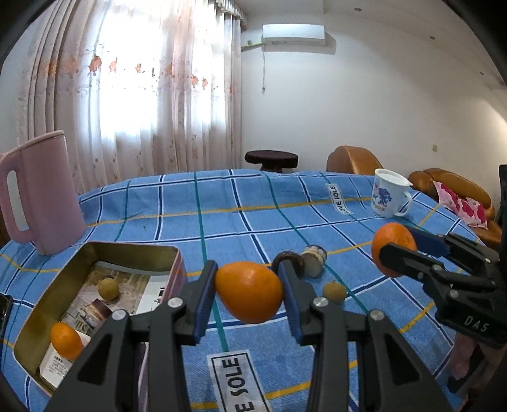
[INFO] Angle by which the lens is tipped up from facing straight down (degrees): 65
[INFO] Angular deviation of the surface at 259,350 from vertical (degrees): 90
